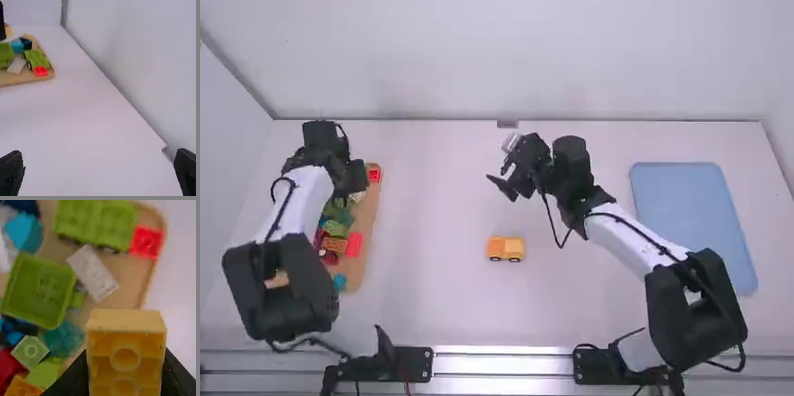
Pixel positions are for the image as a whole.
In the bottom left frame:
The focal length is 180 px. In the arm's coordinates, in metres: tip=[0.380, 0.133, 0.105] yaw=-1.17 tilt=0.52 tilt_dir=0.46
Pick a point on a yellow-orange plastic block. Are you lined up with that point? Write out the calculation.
Yellow-orange plastic block: at (125, 352)
Where the gripper would land: (125, 357)
Error right in the picture ≈ 0.001 m
Error up in the picture ≈ 0.007 m
Picture right, in the arm's axes = (cos(yaw), sin(yaw)) = (cos(-1.17), sin(-1.17)) = (0.390, -0.921)
Picture up, in the arm's axes = (-sin(yaw), cos(yaw)) = (0.921, 0.390)
Move = error right × picture right + error up × picture up = 0.001 × (0.390, -0.921) + 0.007 × (0.921, 0.390) = (0.007, 0.002) m
New position = tip + move = (0.380, 0.133) + (0.007, 0.002) = (0.387, 0.135) m
Length of the move = √(0.007² + 0.002²) = 0.007 m
Lined up (within 0.02 m)? 0.007 < 0.02, so yes
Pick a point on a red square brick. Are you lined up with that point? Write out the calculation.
Red square brick: at (147, 242)
Where the gripper would land: (125, 357)
Error right in the picture ≈ 0.022 m
Error up in the picture ≈ 0.096 m
Picture right, in the arm's axes = (cos(yaw), sin(yaw)) = (cos(-1.17), sin(-1.17)) = (0.390, -0.921)
Picture up, in the arm's axes = (-sin(yaw), cos(yaw)) = (0.921, 0.390)
Move = error right × picture right + error up × picture up = 0.022 × (0.390, -0.921) + 0.096 × (0.921, 0.390) = (0.097, 0.017) m
New position = tip + move = (0.380, 0.133) + (0.097, 0.017) = (0.477, 0.150) m
Length of the move = √(0.097² + 0.017²) = 0.098 m
Lined up (within 0.02 m)? 0.098 ≥ 0.02, so no
